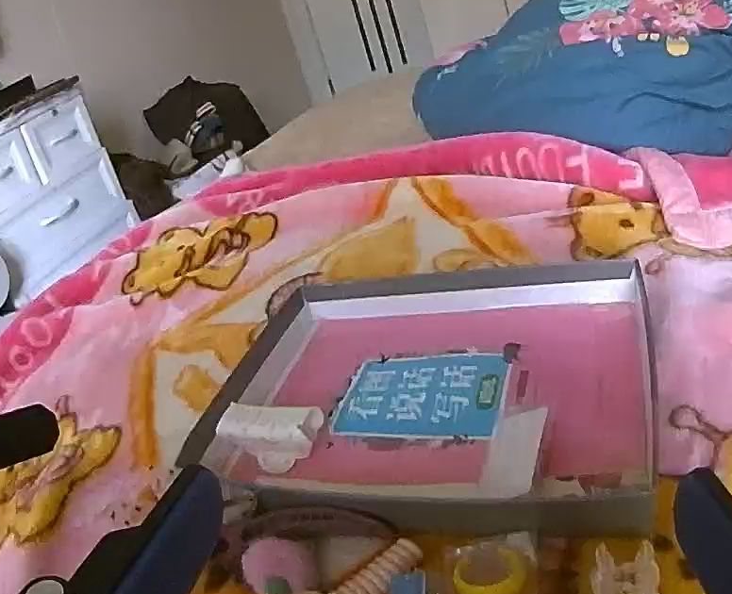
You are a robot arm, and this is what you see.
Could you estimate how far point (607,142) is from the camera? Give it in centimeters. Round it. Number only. 57
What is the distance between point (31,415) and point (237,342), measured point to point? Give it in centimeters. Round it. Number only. 37
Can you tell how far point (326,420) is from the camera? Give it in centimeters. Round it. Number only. 42
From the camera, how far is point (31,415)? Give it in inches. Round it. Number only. 7
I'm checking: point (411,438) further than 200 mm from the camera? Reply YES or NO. YES.
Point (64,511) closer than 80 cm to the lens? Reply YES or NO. YES.
